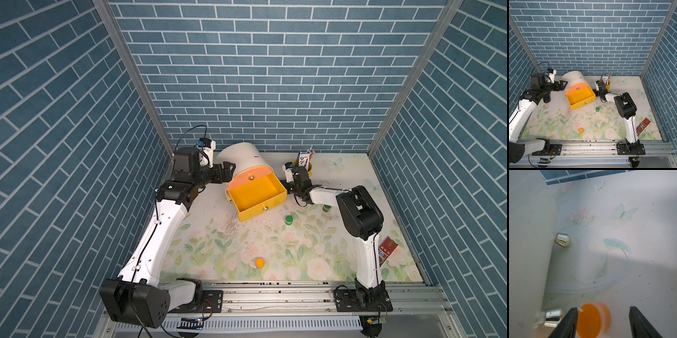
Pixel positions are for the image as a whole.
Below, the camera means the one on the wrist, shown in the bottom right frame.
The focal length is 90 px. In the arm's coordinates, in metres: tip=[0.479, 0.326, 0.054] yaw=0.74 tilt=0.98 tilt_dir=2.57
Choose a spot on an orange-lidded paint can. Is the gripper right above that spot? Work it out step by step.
Orange-lidded paint can: pixel (593, 319)
Going straight down, the gripper lands at: (609, 310)
Error right in the picture: about -0.010 m
Error up in the picture: about -0.008 m
Picture right, in the arm's axes = (cos(yaw), sin(yaw)) = (cos(0.74), sin(0.74)) = (0.738, 0.674)
Picture up, in the arm's axes = (-sin(yaw), cos(yaw)) = (-0.674, 0.738)
Move = error right * picture right + error up * picture up = -0.010 * (0.738, 0.674) + (-0.008) * (-0.674, 0.738) = (-0.002, -0.013) m
Goal = tip + move = (0.479, 0.326) + (-0.002, -0.013) = (0.477, 0.313) m
Distance to move = sqrt((-0.002)^2 + (-0.013)^2) = 0.013 m
Lined up (within 0.02 m)? 0.013 < 0.02, so yes
